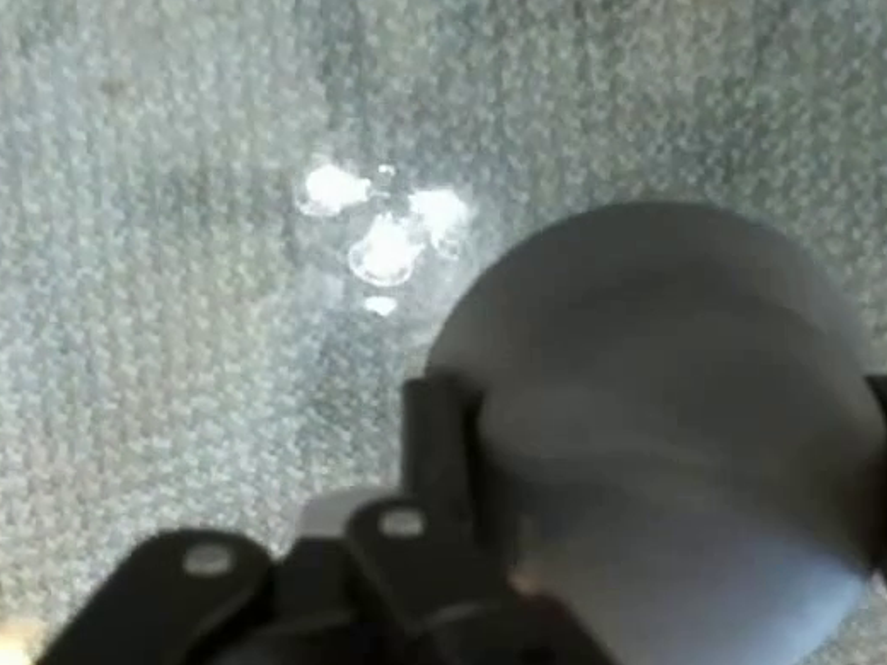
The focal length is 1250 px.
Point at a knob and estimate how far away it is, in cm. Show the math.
Pixel: (689, 319)
Edge pixels: (499, 522), (867, 367)
Apparent size = √((867 - 499)² + (522 - 367)²) = 399 px
Physical size ≈ 5.0 cm
Distance = focal length × physical size / apparent size = 1250 × 5.0 / 399 = 15.7 cm
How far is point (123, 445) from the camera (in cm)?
22.2
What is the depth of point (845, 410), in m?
0.15
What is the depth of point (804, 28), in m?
0.20
